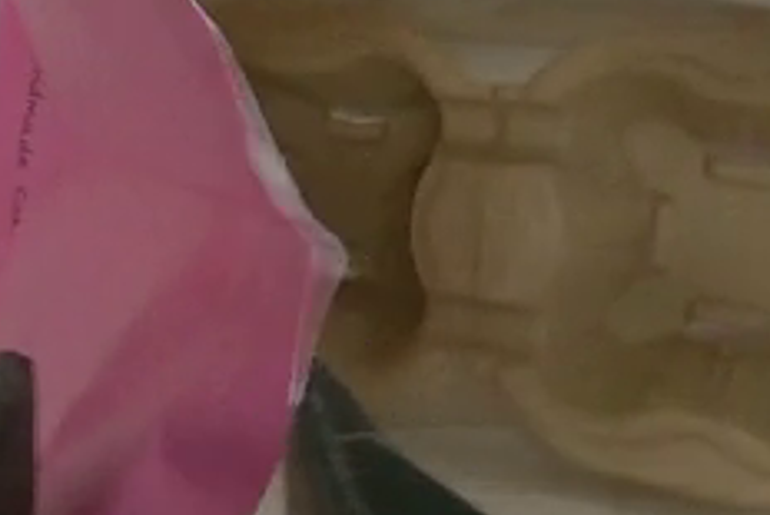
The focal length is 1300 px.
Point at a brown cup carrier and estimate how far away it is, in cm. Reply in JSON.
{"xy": [688, 247], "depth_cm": 31.3}
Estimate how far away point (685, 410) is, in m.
0.298
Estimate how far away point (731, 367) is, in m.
0.304
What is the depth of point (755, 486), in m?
0.284
